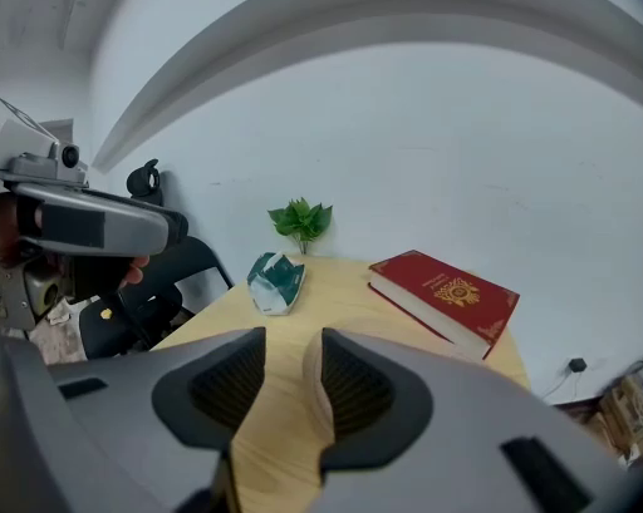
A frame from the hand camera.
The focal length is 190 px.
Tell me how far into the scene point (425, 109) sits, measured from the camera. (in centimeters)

~35.9 cm

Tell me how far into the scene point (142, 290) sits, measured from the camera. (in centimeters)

~51.8 cm

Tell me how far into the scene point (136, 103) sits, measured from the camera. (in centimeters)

~50.0 cm

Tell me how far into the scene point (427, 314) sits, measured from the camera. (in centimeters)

~32.5 cm

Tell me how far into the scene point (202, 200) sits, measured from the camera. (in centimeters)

~73.7 cm

